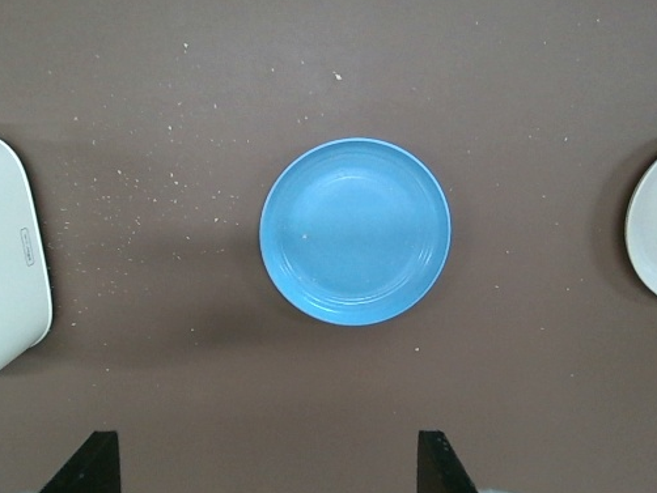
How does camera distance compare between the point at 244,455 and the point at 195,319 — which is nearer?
the point at 195,319

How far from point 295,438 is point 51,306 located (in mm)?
315

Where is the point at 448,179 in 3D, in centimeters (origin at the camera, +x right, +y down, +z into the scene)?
(12.7, -7.1, 54.8)

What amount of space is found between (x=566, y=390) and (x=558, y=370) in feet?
0.093

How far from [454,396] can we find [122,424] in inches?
15.39

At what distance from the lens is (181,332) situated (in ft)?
1.831

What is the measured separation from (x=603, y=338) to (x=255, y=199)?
43.3cm

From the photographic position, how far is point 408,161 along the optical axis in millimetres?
517

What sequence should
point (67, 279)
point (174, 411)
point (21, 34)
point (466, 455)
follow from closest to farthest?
point (21, 34)
point (67, 279)
point (174, 411)
point (466, 455)

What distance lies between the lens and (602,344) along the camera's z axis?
1.984ft

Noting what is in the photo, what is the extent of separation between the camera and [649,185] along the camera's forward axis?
0.555m

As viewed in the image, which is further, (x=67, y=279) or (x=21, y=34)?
(x=67, y=279)

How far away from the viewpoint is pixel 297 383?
0.583 metres

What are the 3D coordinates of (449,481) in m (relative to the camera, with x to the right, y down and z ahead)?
(0.029, 0.056, 0.120)

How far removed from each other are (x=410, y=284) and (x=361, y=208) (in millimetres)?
98

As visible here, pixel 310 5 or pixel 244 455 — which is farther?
pixel 244 455

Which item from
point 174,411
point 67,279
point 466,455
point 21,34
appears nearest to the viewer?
point 21,34

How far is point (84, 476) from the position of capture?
0.122 m

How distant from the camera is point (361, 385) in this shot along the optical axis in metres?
0.590

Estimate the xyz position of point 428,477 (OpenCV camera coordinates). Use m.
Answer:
(0.027, 0.063, 0.138)

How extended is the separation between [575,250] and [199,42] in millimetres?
460

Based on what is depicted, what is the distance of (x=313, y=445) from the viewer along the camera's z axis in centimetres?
60.2

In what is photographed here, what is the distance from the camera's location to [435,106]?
20.87 inches
